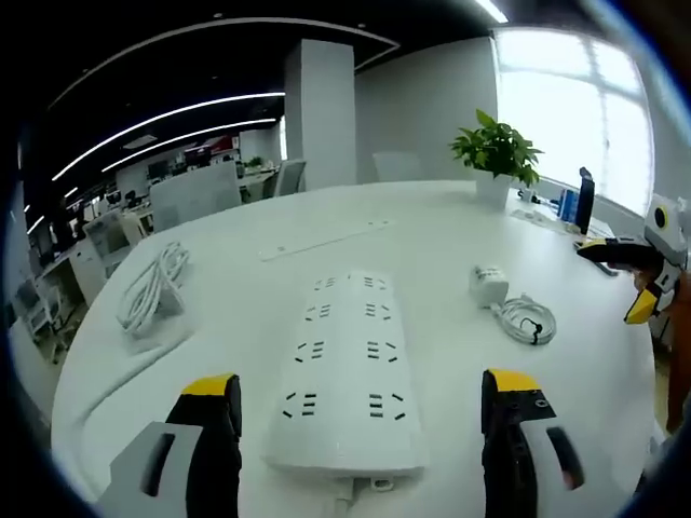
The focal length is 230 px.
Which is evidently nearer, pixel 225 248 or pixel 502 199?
pixel 225 248

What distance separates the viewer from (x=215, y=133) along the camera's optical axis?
3.756 m

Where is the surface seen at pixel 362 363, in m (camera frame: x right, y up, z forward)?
(0.004, -0.062, 0.145)

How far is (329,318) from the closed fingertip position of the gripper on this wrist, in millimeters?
67

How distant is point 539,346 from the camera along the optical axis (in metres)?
0.167

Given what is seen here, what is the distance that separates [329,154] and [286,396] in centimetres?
269.5

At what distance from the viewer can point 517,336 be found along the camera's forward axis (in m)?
0.183

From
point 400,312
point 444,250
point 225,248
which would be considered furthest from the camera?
point 225,248

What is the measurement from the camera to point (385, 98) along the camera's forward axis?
250.0 cm

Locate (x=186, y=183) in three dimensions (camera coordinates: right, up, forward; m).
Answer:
(-0.760, 0.387, 0.761)

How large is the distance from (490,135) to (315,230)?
70.0 centimetres

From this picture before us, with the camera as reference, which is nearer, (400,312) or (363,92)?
(400,312)

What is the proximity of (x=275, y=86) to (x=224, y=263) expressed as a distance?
176.39 inches

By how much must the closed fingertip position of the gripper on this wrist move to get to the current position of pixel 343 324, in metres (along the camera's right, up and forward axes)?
(-0.007, 0.007, 0.055)

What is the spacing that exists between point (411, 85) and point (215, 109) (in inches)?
156.65

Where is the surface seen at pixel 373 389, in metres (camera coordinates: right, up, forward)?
(0.011, -0.073, 0.128)

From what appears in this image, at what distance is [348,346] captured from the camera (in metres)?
0.158

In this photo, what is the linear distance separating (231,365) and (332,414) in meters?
0.119

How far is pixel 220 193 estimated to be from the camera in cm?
85.8

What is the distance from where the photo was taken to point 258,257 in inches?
14.67

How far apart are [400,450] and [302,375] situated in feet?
0.263

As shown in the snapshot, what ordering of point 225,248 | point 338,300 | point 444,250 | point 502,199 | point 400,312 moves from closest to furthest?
point 338,300 < point 400,312 < point 444,250 < point 225,248 < point 502,199

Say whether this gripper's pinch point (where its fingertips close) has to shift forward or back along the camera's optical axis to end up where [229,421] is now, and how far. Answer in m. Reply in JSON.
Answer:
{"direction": "back", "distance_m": 0.062}

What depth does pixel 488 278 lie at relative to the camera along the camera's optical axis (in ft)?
0.725

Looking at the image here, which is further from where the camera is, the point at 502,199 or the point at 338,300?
the point at 502,199

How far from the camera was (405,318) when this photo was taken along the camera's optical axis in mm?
227

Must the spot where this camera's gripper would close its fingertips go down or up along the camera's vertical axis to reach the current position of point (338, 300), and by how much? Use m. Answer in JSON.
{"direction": "up", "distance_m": 0.023}
